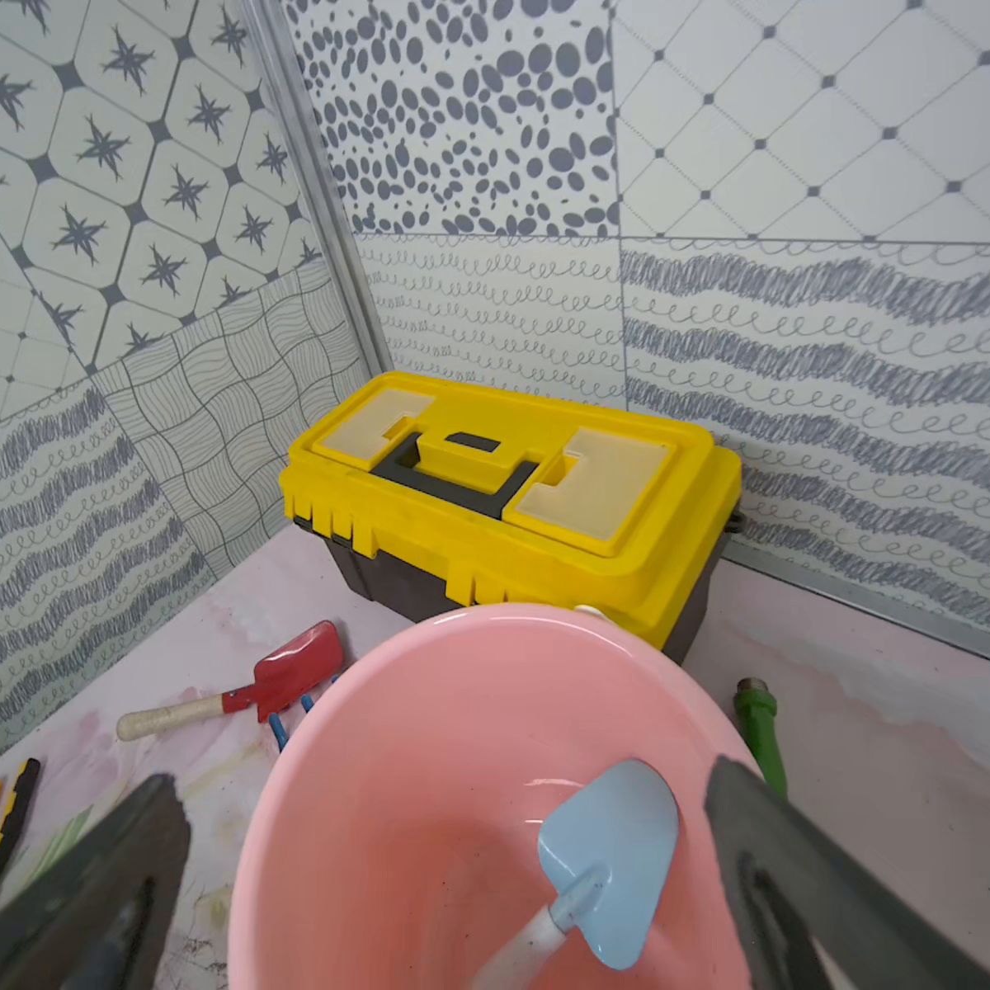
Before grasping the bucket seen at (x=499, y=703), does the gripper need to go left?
nope

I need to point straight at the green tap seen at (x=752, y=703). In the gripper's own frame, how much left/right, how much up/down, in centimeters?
right by 21.8 centimeters, then down by 21.5 centimeters

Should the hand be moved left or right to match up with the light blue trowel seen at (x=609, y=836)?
right

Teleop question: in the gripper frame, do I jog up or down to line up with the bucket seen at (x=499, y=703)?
down

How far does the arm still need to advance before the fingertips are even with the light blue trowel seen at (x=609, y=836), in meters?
0.116 meters

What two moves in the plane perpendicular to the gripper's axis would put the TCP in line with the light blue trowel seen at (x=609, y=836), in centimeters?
right by 8.5 centimeters, then down by 18.9 centimeters

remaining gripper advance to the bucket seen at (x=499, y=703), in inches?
6.8 inches

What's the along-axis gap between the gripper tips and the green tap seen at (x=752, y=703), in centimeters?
22.4 centimeters

